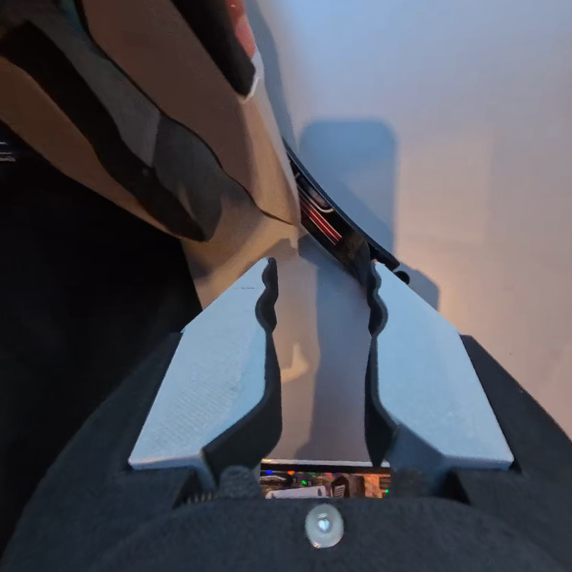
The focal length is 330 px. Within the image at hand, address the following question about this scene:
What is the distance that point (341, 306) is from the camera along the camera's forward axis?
0.560 ft

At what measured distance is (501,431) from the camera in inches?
2.45

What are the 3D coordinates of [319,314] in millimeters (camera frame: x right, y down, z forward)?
(19, 16, 174)

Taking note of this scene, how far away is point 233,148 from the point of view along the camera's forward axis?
11.4 cm

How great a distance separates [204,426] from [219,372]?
0.050 feet

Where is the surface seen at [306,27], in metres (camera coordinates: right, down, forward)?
(0.011, -0.121, 0.161)

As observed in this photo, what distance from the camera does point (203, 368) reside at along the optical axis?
0.084 metres

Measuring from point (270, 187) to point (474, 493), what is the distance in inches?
4.44

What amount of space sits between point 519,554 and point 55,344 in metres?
0.168

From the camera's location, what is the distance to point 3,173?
0.148 m

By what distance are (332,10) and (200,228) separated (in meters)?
0.118

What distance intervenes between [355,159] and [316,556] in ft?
0.511

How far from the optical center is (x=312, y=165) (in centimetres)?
16.7

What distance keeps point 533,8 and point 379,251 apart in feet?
0.398

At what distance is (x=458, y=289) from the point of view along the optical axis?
154 millimetres

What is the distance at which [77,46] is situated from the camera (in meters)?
0.120

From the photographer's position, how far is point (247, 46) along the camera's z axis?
0.403 ft

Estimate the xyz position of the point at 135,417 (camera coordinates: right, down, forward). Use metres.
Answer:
(-0.031, 0.028, 0.073)
